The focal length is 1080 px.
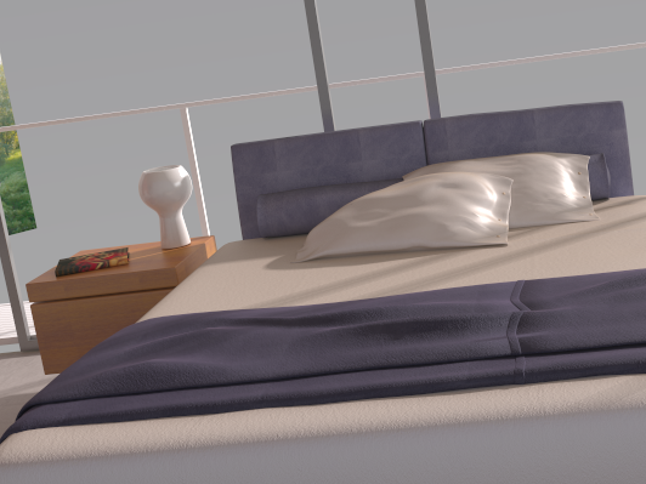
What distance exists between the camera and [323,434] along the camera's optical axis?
94.0 inches

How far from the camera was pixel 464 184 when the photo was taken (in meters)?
4.04

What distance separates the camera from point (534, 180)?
4115mm

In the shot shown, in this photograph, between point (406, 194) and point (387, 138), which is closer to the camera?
point (406, 194)

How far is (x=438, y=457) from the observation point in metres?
2.32

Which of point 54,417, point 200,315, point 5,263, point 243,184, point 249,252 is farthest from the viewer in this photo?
point 5,263

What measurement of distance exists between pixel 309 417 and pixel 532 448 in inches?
20.3

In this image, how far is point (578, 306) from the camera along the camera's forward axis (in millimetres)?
2840

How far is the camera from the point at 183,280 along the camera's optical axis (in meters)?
4.07

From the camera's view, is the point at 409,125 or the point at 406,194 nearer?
the point at 406,194

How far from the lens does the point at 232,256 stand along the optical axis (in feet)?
14.2

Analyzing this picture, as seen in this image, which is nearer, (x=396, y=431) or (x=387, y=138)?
(x=396, y=431)

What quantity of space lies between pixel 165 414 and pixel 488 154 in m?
2.25

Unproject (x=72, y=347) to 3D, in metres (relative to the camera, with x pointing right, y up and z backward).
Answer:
(-1.01, -0.42, -4.47)

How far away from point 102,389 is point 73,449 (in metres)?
0.31

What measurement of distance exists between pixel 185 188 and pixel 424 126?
104cm

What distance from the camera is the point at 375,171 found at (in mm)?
4559

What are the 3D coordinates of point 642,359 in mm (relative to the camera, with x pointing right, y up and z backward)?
(729, -269, -2413)

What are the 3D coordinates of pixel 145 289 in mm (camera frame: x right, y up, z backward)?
(-701, -186, -4354)

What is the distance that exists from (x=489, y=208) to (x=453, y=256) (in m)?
0.36

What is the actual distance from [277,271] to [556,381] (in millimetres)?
1677

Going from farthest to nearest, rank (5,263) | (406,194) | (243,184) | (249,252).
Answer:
(5,263) → (243,184) → (249,252) → (406,194)

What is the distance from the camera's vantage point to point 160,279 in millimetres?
4330
